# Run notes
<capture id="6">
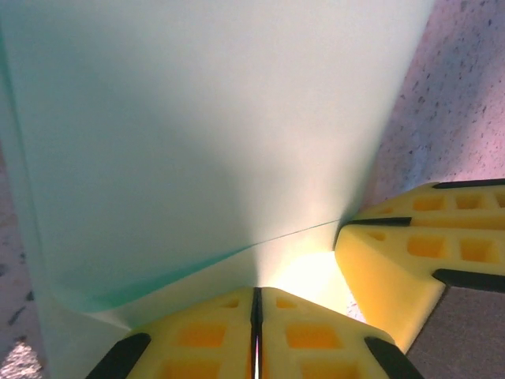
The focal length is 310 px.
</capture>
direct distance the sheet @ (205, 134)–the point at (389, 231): 68 mm
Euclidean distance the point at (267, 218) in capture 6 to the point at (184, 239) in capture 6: 24 mm
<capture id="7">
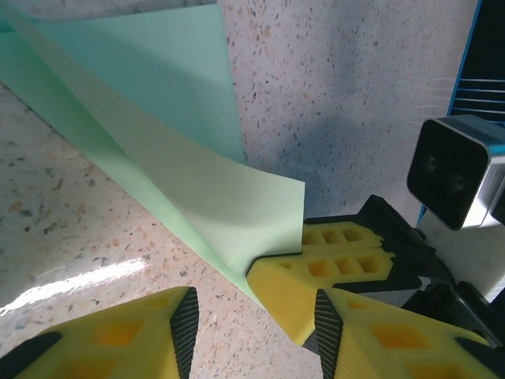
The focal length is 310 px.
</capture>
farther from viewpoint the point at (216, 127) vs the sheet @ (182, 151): the point at (216, 127)
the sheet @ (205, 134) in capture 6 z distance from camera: 61 mm
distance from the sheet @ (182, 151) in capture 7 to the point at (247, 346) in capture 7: 152 mm
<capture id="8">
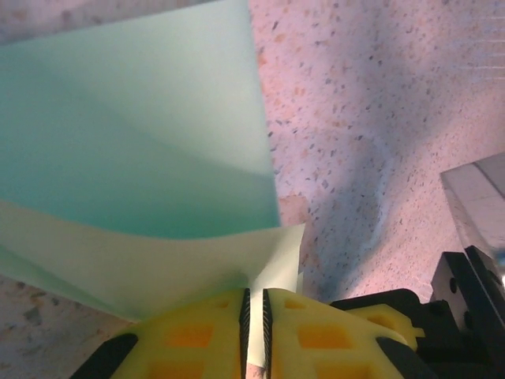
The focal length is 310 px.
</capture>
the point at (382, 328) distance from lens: 66 mm
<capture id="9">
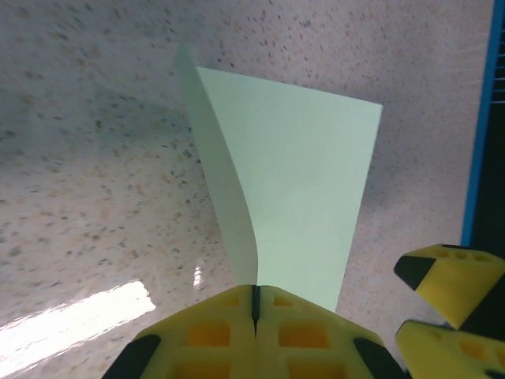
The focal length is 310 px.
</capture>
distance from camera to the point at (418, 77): 314 mm
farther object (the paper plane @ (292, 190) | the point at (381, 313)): the point at (381, 313)
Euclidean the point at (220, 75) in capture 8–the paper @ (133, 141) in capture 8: 27 mm
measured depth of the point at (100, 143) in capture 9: 133 mm
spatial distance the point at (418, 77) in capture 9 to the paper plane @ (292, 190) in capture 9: 212 mm
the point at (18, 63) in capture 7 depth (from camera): 76 mm
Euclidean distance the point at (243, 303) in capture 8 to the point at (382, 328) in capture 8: 33 mm
